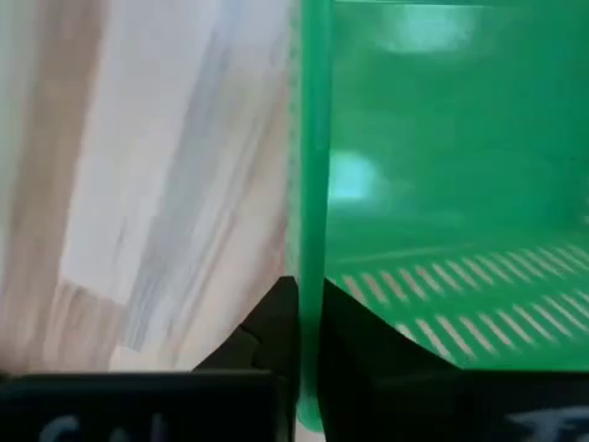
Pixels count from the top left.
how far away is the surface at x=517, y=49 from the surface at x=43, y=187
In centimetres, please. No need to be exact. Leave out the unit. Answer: 22
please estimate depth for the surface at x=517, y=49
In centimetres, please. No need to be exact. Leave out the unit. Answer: 16
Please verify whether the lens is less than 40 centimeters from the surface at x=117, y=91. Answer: yep
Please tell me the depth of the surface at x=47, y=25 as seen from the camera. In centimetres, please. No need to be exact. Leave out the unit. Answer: 17
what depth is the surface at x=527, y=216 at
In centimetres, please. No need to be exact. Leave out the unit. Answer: 18
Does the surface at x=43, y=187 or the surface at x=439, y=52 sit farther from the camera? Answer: surface at x=43, y=187
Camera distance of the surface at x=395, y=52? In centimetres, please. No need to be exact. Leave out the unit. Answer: 15
